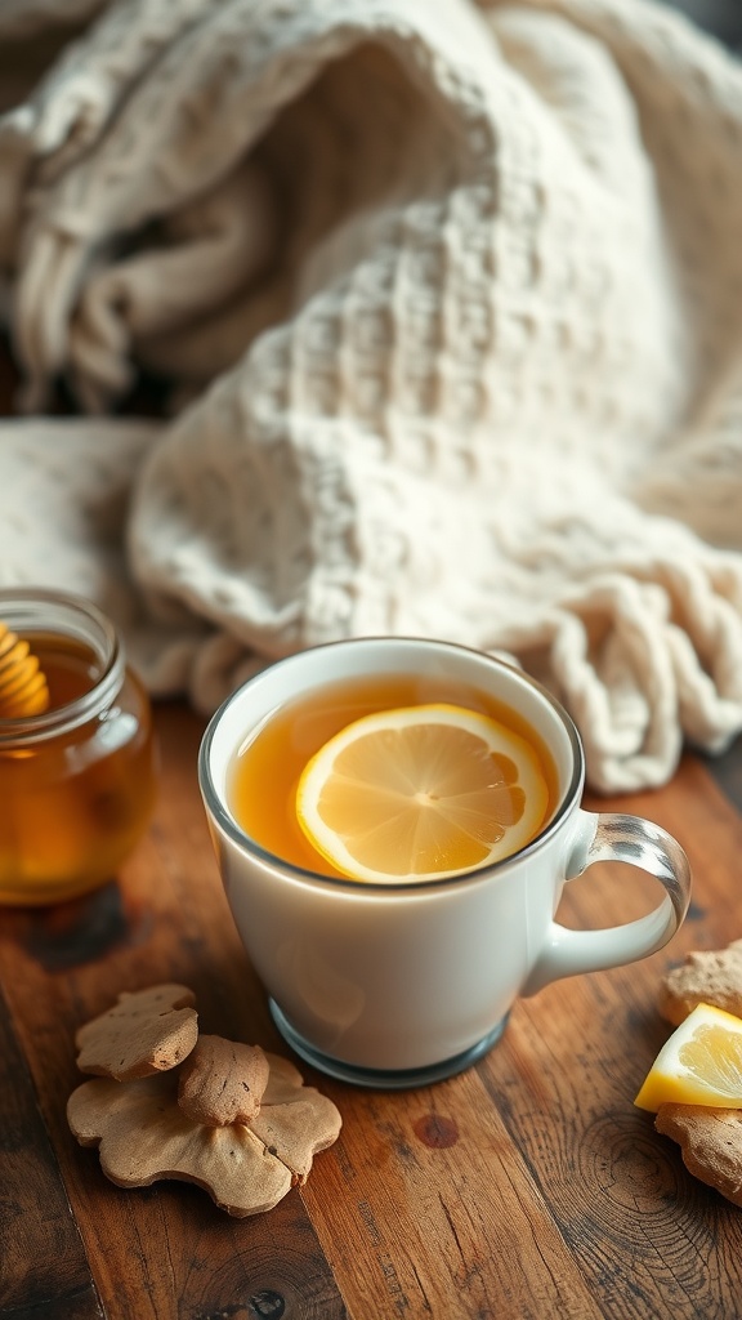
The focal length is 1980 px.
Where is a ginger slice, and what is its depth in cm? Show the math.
Position in the image: (202, 1147)
Opposite edges: (70, 1125), (326, 1145)
Size in pixels = √((326 - 70)² + (1145 - 1125)²) = 257 px
Physical size ≈ 6.1 cm
Distance = focal length × physical size / size in pixels = 1980 × 6.1 / 257 = 47.0 cm
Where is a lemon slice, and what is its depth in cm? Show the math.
Position in the image: (420, 793)
Opposite edges: (296, 807), (544, 780)
Size in pixels = √((544 - 296)² + (807 - 780)²) = 249 px
Physical size ≈ 6.1 cm
Distance = focal length × physical size / size in pixels = 1980 × 6.1 / 249 = 48.5 cm
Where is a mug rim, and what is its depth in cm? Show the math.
Position in the image: (387, 884)
Opposite edges: (202, 792), (582, 766)
Size in pixels = √((582 - 202)² + (792 - 766)²) = 381 px
Physical size ≈ 8.7 cm
Distance = focal length × physical size / size in pixels = 1980 × 8.7 / 381 = 45.2 cm
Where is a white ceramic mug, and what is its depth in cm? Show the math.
Position in the image: (436, 931)
Opposite edges: (218, 860), (670, 935)
Size in pixels = √((670 - 218)² + (935 - 860)²) = 458 px
Physical size ≈ 10.9 cm
Distance = focal length × physical size / size in pixels = 1980 × 10.9 / 458 = 47.1 cm
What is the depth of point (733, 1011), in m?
0.498
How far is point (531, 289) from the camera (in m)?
0.623
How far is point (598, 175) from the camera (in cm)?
65.6
